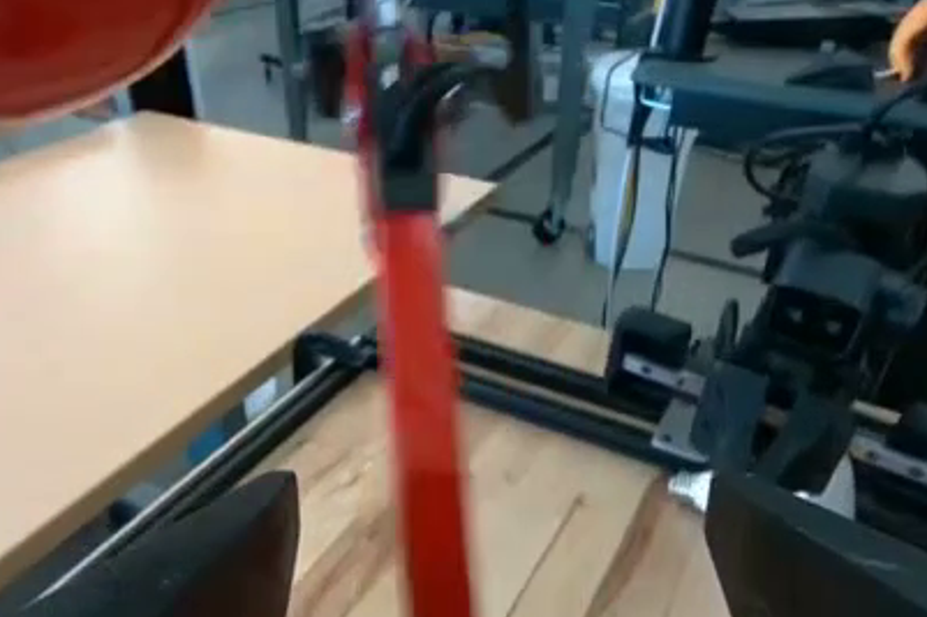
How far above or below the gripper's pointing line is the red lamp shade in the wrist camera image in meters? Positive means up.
0.068
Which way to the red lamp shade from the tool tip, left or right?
left
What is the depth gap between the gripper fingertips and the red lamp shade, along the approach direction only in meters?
0.045
